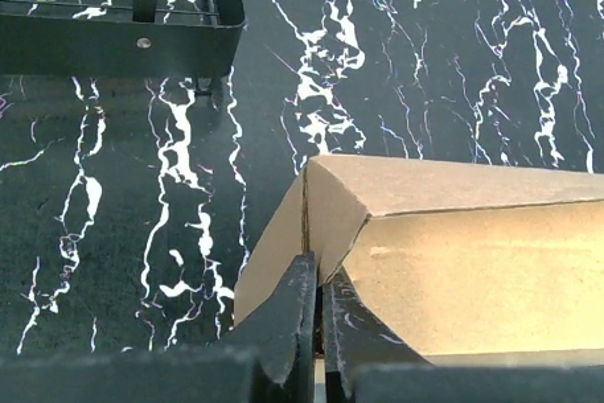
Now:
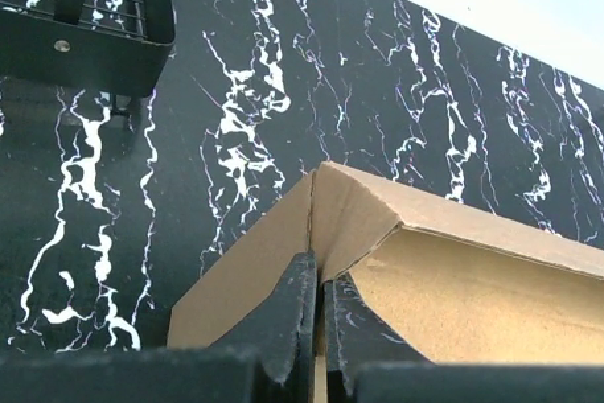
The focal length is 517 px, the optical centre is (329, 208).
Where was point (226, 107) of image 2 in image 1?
[302, 72]
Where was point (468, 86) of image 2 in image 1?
[557, 8]
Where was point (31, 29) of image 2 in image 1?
[113, 33]
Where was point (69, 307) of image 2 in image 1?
[181, 281]
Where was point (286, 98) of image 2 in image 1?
[360, 53]
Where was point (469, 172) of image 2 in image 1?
[561, 105]
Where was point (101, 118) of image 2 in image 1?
[186, 101]
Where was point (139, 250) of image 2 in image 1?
[235, 223]
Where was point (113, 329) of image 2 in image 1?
[220, 298]
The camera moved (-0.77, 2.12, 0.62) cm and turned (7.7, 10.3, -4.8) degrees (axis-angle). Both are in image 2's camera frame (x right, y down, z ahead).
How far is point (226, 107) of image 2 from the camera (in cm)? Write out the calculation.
In image 1: (302, 72)
Lens distortion: small
With the camera's turn undone = (302, 72) rotated by (-7.7, -10.3, 4.8) degrees = (218, 136)
Parallax in y = 136 − 107 = 29 px
Pixels from centre = 136 − 208 = -72 px
Depth = (focal length × move down − pixels from centre × move ahead) / parallax = (517 × 2.12 − (-72) × 0.62) / 29 = (1096.04 − (-44.64)) / 29 = 1140.68 / 29 = 39.3 cm
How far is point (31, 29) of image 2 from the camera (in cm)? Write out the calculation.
In image 1: (113, 33)
Lens distortion: small
With the camera's turn undone = (113, 33) rotated by (-7.7, -10.3, 4.8) degrees = (19, 73)
Parallax in y = 73 − 29 = 44 px
Pixels from centre = 73 − 208 = -135 px
Depth = (focal length × move down − pixels from centre × move ahead) / parallax = (517 × 2.12 − (-135) × 0.62) / 44 = (1096.04 − (-83.7)) / 44 = 1179.74 / 44 = 26.8 cm
